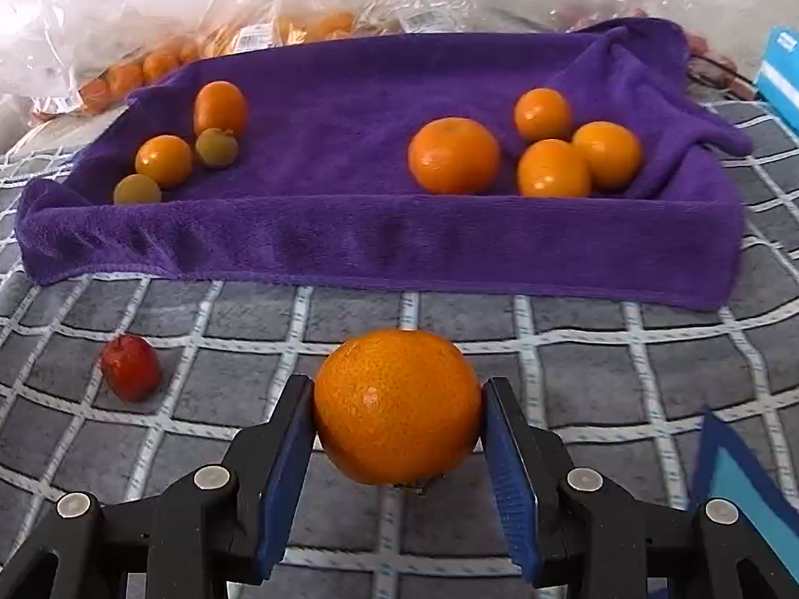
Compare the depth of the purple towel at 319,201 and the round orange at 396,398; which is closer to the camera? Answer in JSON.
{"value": "round orange"}

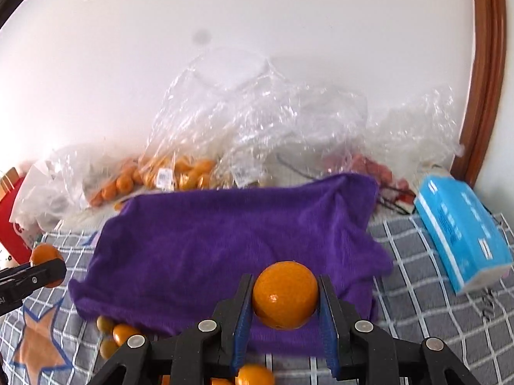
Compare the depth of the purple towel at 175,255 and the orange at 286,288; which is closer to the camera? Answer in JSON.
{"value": "orange"}

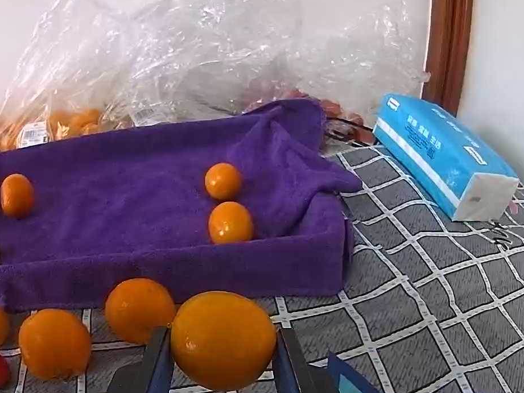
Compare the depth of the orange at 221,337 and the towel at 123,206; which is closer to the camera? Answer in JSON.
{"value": "orange"}

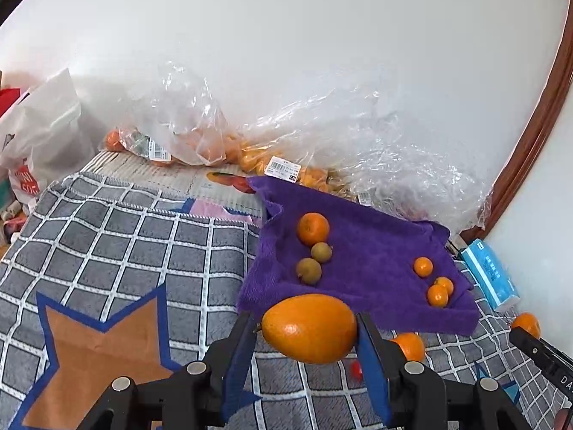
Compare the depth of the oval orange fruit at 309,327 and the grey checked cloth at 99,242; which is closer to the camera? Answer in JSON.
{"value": "oval orange fruit"}

